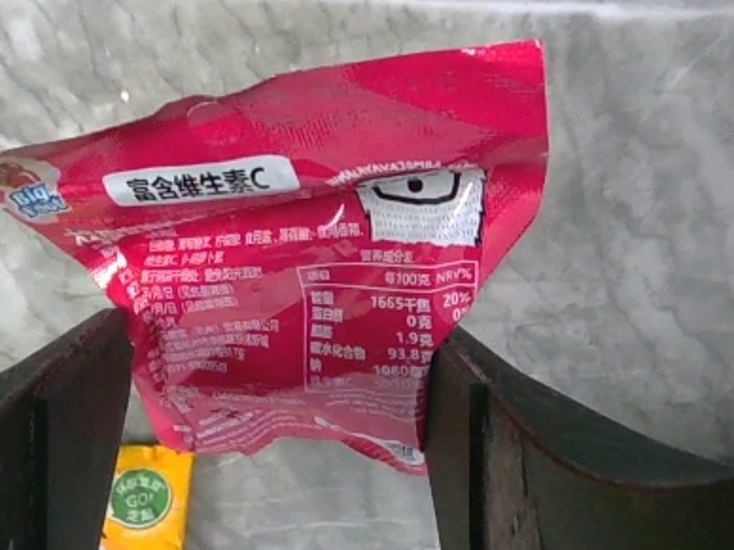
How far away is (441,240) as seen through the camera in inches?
4.57

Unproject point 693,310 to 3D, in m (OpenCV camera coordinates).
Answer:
(0.082, 0.009, 0.194)

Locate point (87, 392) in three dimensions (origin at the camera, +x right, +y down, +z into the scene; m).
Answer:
(-0.044, 0.019, 0.115)

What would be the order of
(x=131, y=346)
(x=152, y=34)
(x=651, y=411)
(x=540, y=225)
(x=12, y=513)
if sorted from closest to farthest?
(x=12, y=513) < (x=131, y=346) < (x=152, y=34) < (x=540, y=225) < (x=651, y=411)

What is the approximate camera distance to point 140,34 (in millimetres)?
161

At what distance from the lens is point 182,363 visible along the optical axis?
0.458ft

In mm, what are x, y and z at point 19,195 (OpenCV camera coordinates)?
(-54, -12, 110)

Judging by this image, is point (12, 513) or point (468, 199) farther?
point (468, 199)

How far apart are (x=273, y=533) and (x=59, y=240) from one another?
0.123 m

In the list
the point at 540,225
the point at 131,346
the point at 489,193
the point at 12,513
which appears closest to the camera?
the point at 12,513

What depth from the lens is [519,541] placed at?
8.6 cm

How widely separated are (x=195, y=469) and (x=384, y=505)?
0.054 m

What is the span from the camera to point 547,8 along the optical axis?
16.5 cm

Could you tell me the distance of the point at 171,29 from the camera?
0.161 metres

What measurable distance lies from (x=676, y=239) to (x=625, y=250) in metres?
0.012

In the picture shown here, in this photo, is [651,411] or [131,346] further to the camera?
[651,411]

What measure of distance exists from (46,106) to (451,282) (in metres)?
0.107

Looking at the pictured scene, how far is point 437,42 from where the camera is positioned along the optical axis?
16.6 cm

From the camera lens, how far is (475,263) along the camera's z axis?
118 millimetres

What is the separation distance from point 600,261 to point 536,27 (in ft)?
0.195

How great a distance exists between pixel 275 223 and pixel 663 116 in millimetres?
103

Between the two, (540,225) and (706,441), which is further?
(706,441)

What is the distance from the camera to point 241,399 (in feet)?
0.467
